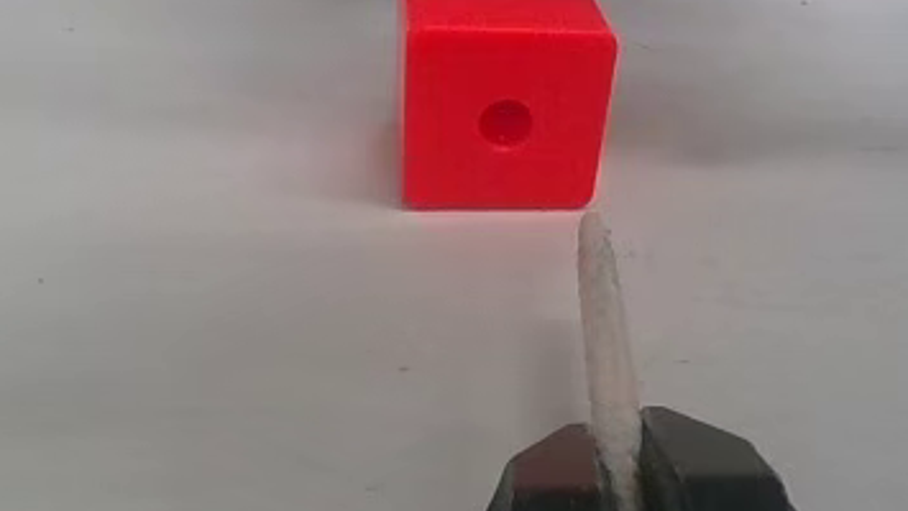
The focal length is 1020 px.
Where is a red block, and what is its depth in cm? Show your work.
Position in the image: (510, 42)
Edges: (402, 79), (612, 79)
Apparent size = 612 - 402 = 210 px
Physical size: about 2.8 cm
Distance = focal length * physical size / apparent size = 1020 * 2.8 / 210 = 13.6 cm
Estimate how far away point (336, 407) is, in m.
0.12
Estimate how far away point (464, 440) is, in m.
0.12
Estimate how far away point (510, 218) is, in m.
0.15
